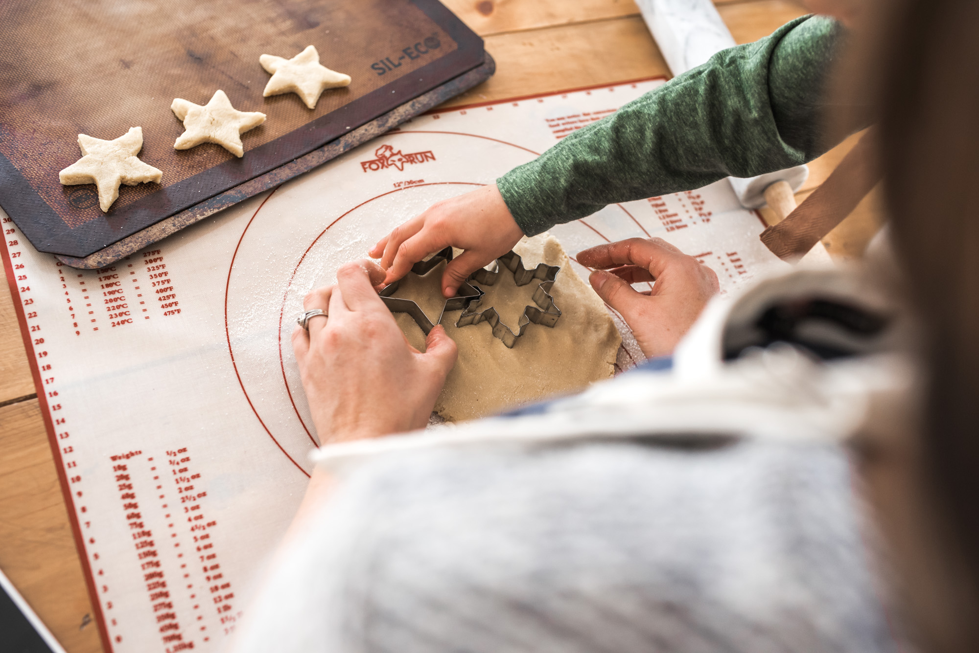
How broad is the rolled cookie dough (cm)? 15.8
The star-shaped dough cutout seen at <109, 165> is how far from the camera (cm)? 58.4
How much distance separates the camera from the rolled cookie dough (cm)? 60.8
